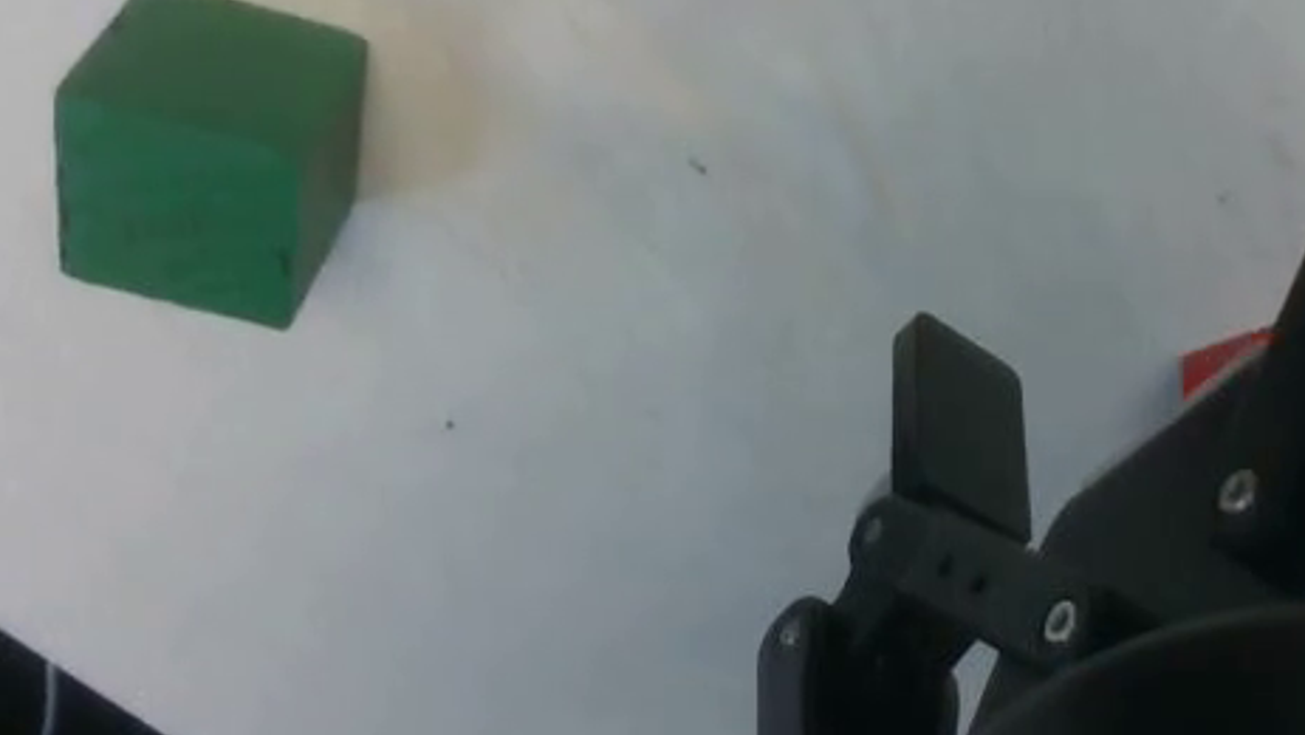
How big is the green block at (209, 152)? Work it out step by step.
Physical span ≈ 6.7 cm
Edge pixels: (57, 114), (353, 188)
Span in pixels = √((353 - 57)² + (188 - 114)²) = 305 px
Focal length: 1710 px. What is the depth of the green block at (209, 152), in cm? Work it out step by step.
Distance = focal length × physical span / span in pixels = 1710 × 6.7 / 305 = 37.6 cm
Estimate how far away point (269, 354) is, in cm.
45.1
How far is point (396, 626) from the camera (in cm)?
51.8
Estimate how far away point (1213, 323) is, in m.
0.43
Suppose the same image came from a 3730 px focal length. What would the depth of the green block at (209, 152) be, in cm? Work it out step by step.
Distance = focal length × physical span / span in pixels = 3730 × 6.7 / 305 = 81.9 cm
